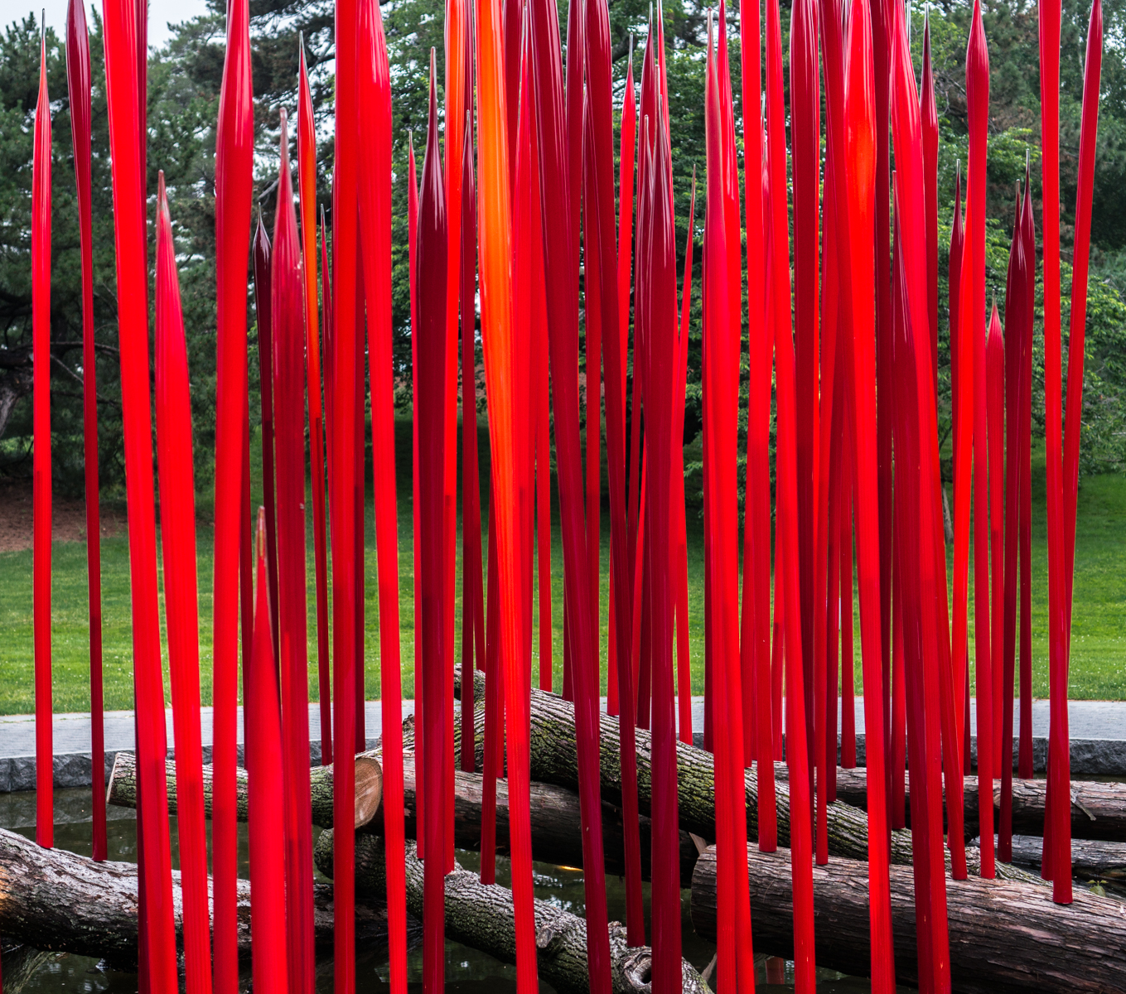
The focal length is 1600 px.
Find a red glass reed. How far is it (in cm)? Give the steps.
Location: (723, 545)
Edge pixels: (709, 25), (736, 984)
Apparent size = √((736 - 709)² + (984 - 25)²) = 959 px
Physical size ≈ 260.0 cm
Distance from the camera = focal length × physical size / apparent size = 1600 × 260.0 / 959 = 433.8 cm
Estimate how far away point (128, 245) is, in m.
3.82
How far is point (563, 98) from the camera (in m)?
4.15
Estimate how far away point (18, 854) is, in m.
5.97
